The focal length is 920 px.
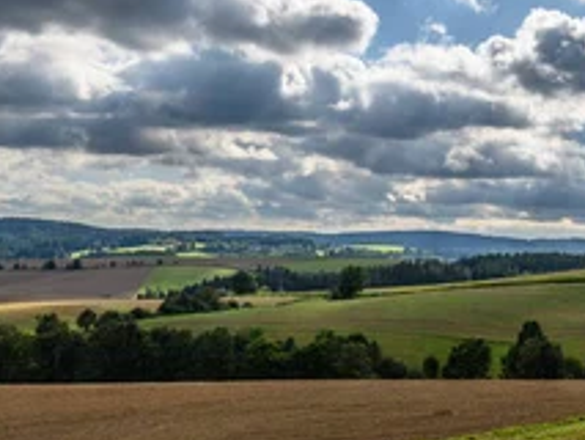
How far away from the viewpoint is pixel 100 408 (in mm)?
58123

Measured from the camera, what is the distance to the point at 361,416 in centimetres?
4880

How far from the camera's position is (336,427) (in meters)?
44.6

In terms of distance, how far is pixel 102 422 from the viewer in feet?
170

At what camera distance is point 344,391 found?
6376cm

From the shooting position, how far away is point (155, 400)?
6208 cm

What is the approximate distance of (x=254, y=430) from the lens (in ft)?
146
